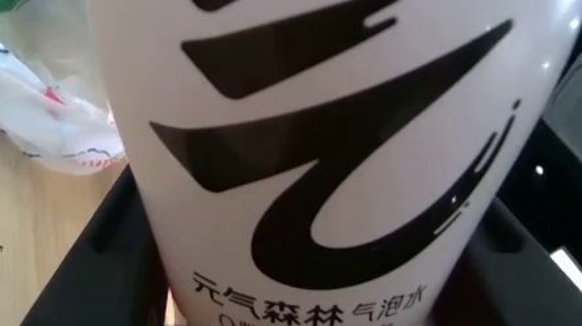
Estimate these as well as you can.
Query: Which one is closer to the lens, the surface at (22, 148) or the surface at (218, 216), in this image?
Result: That would be the surface at (218, 216).
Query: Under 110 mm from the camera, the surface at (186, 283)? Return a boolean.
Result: true
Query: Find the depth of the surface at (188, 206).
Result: 64 mm from the camera.
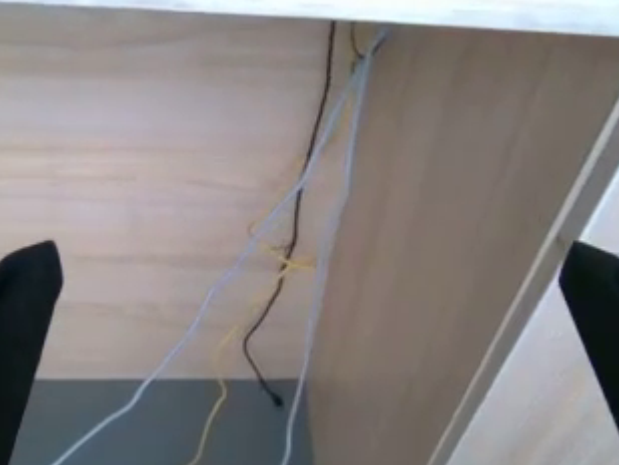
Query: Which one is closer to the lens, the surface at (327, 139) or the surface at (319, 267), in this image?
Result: That would be the surface at (327, 139).
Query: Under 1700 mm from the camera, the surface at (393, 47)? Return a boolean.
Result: true
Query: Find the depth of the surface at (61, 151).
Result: 836 mm from the camera.
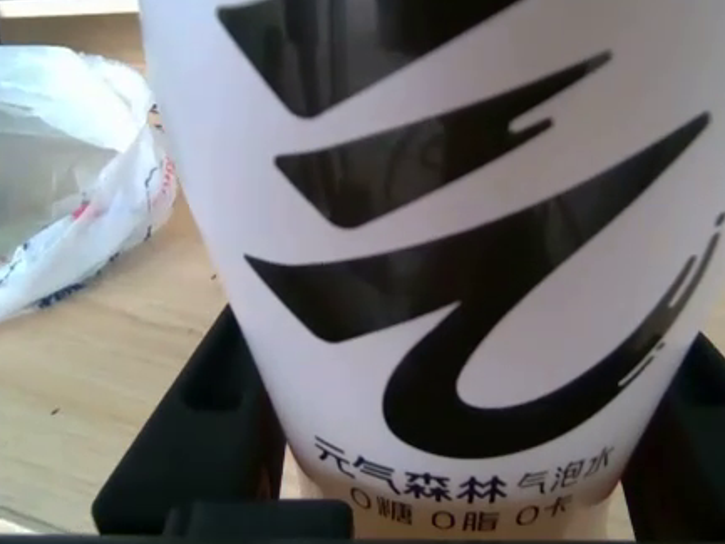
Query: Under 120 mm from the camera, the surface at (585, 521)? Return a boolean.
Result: true
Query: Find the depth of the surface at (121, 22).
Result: 644 mm from the camera.
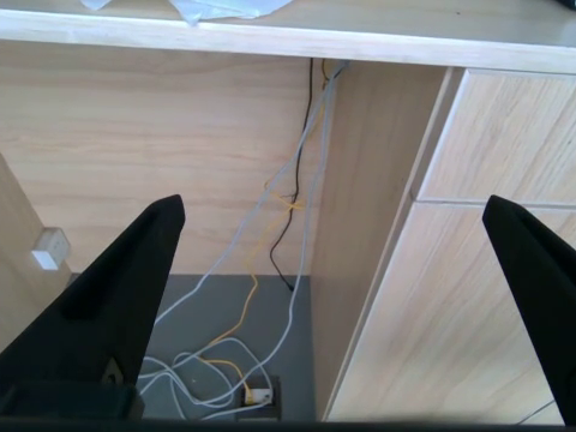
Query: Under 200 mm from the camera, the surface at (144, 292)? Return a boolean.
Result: true
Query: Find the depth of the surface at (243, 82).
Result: 762 mm from the camera.
